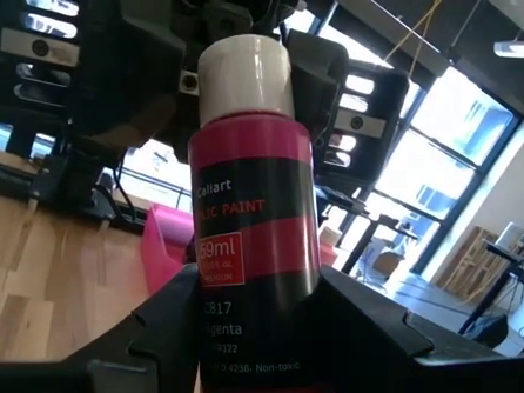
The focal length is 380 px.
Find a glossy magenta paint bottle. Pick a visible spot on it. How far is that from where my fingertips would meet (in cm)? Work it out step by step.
Where the fingertips would meet: at (263, 277), depth ≈ 10.9 cm
Glossy magenta paint bottle: at (256, 254), depth ≈ 8.4 cm
Forward = object depth − fingertip depth = 8.4 − 10.9 = -2.5 cm
Right of the fingertips ≈ -0.4 cm
Down from the fingertips ≈ -0.9 cm
Distance = √(forward² + right² + down²) = √((-2.5)² + (-0.4)² + (-0.9)²) = 2.7 cm
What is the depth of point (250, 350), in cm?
8.1
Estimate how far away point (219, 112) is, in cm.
9.5
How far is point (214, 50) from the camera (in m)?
0.098
